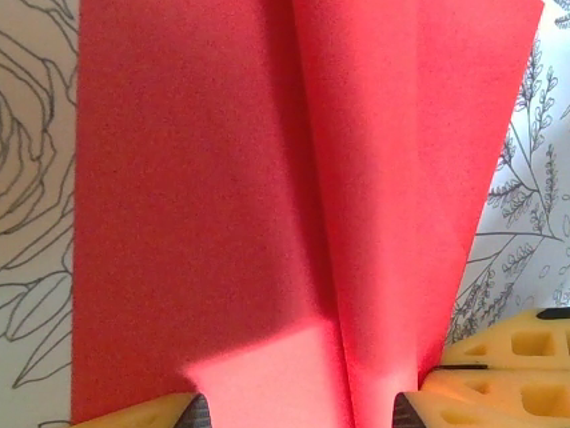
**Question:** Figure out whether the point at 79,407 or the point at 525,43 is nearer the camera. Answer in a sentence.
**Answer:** Between the point at 525,43 and the point at 79,407, the one that comes first in depth is the point at 79,407.

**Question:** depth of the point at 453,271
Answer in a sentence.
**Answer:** The point at 453,271 has a depth from the camera of 13.1 cm.

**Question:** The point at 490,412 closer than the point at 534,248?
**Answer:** yep

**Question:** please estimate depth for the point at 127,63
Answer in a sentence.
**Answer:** The estimated depth of the point at 127,63 from the camera is 6.7 cm.

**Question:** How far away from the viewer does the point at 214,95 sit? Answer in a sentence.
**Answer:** The camera is separated from the point at 214,95 by 7.6 cm.

